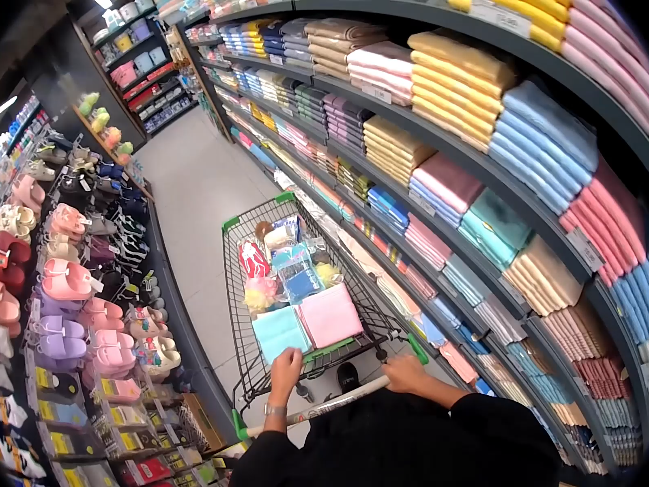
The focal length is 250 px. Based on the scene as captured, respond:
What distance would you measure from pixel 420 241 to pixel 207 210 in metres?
1.901

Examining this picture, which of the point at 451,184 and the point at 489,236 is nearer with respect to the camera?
the point at 489,236

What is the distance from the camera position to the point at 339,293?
0.857m

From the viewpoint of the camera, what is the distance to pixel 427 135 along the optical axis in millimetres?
502

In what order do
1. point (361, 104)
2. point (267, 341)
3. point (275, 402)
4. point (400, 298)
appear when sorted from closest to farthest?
1. point (275, 402)
2. point (361, 104)
3. point (267, 341)
4. point (400, 298)

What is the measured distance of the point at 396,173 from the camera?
0.727 meters

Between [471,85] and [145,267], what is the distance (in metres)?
2.334

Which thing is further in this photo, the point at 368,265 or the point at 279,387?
the point at 368,265

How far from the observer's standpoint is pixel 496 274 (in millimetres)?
557

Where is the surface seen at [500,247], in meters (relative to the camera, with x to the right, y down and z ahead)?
(0.441, 0.005, 0.515)

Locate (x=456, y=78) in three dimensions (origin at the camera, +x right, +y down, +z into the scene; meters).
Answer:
(0.249, -0.311, 0.343)

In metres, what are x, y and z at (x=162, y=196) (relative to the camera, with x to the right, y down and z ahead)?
(-1.821, -0.545, 2.370)

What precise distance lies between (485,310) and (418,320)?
1.804 feet

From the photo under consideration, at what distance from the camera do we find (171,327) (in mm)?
1527

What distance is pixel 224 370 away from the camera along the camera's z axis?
1.476 meters

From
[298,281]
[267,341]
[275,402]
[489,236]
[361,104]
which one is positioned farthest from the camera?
[298,281]

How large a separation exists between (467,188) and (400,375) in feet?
1.683

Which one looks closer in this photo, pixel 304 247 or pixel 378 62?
pixel 378 62

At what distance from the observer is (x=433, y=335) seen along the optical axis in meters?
1.163

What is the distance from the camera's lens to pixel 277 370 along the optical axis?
49.7 centimetres

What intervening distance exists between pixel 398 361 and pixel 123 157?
286.4 centimetres

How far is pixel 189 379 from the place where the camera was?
1.311 metres

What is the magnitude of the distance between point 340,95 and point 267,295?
729 mm
